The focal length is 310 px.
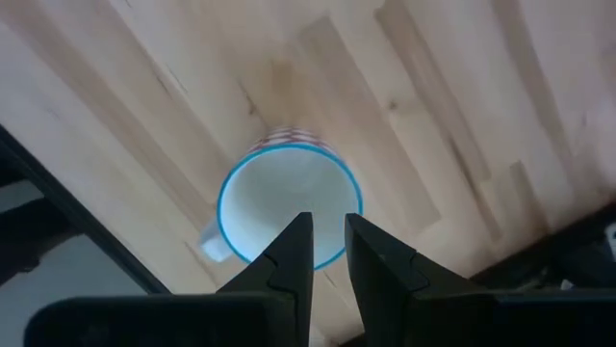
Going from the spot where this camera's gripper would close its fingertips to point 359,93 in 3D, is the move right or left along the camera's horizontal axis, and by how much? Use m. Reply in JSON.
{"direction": "right", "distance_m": 0.034}

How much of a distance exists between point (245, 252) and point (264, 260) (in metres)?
0.128

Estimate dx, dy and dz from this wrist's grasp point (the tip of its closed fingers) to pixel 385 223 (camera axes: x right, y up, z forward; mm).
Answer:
(67, -30, 197)

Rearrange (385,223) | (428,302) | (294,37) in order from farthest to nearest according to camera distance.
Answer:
(385,223)
(294,37)
(428,302)

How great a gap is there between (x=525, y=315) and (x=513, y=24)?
291 mm

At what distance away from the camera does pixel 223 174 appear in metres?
0.284

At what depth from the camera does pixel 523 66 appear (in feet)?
0.859

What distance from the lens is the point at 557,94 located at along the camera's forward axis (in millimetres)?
270

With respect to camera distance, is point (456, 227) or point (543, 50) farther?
point (456, 227)

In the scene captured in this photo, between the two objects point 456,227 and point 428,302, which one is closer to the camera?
point 428,302

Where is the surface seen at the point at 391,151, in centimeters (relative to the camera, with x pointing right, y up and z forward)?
(7.6, 1.9, 28.3)

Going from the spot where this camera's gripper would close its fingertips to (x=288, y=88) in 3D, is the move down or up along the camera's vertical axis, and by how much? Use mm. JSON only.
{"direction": "up", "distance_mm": 89}

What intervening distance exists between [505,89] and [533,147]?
0.211 feet

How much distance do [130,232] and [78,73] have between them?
0.145 m

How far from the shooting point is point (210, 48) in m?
0.249

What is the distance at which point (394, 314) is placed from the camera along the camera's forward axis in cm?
6.9

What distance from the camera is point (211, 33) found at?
245 mm

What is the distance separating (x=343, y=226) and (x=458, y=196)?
6.52 inches

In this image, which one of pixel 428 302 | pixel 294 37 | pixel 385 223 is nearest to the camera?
pixel 428 302

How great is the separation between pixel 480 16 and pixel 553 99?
101 mm

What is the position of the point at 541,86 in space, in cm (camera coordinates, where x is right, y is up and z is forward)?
(20.2, 7.4, 26.7)

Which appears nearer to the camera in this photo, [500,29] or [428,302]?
[428,302]

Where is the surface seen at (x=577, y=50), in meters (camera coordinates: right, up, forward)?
(0.226, 0.101, 0.259)

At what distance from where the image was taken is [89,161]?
27.4 cm

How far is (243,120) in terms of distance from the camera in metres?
0.269

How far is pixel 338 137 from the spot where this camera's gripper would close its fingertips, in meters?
0.176

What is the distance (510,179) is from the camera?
296 millimetres
